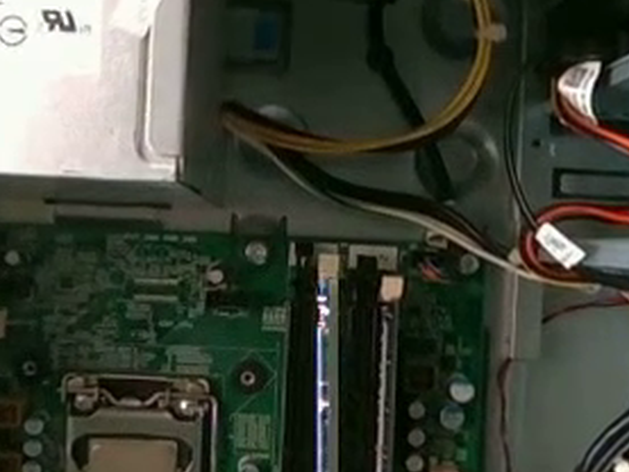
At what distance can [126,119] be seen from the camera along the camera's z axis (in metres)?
0.17

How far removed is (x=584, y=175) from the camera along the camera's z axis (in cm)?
31.9

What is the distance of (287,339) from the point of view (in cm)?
30.6

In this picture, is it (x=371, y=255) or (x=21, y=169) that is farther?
(x=371, y=255)

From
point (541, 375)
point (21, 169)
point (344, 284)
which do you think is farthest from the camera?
point (541, 375)

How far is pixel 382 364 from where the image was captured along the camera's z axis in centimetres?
29.4

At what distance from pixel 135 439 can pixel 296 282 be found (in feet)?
0.25

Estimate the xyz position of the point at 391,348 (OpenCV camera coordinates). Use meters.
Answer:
(0.025, 0.037, 0.296)

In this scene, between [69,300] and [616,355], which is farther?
[616,355]

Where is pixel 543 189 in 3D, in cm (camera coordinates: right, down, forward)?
(8.0, -1.6, 31.9)

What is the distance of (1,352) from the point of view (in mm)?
304

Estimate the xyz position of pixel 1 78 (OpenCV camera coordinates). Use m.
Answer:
(-0.059, -0.029, 0.165)

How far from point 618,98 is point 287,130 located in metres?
0.10

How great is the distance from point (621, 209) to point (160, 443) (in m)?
0.16

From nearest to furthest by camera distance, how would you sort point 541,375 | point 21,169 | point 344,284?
point 21,169 < point 344,284 < point 541,375

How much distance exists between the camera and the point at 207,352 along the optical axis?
1.012 ft

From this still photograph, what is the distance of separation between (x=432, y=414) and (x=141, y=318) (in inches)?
4.09

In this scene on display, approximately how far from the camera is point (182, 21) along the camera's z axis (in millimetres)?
168

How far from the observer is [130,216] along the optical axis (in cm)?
31.1

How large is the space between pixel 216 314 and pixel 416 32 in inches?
4.81

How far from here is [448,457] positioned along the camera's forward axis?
12.08 inches

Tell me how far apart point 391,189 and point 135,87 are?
0.537 feet

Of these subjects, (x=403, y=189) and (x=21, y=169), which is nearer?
(x=21, y=169)
